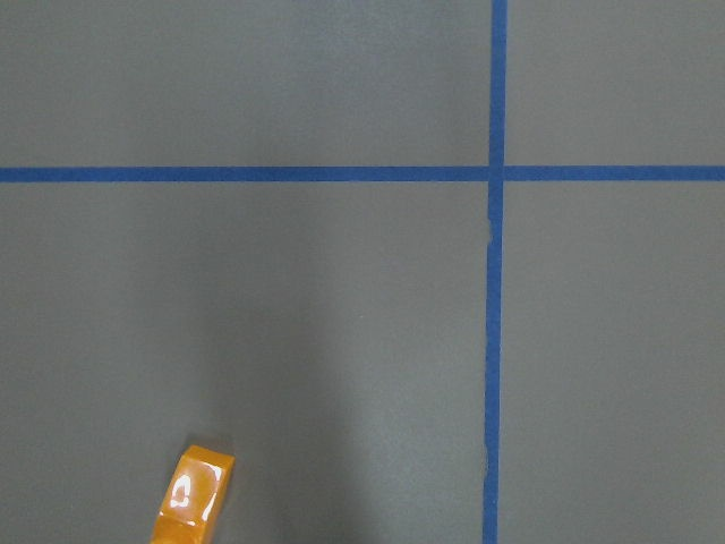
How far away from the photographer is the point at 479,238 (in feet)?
1.136

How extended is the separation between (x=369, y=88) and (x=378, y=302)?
0.460 ft

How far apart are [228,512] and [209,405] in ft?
0.249

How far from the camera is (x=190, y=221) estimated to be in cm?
35.0

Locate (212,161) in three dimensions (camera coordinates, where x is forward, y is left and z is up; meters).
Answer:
(0.348, 0.101, 0.072)

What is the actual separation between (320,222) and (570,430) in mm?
217

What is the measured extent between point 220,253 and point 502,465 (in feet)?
0.777

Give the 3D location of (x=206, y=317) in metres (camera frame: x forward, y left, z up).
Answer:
(0.353, 0.106, -0.032)

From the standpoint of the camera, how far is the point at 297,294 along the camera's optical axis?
35.1 centimetres

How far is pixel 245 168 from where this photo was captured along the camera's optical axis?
0.348 metres

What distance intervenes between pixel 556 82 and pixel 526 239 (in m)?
0.104

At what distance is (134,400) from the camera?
1.170 ft

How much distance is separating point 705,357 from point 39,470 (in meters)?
0.457

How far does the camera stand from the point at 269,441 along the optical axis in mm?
356

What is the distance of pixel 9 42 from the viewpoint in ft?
1.140

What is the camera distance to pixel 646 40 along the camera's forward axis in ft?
1.109

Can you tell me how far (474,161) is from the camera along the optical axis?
0.344m

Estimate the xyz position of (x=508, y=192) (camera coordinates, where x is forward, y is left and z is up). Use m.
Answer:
(0.344, -0.095, 0.051)
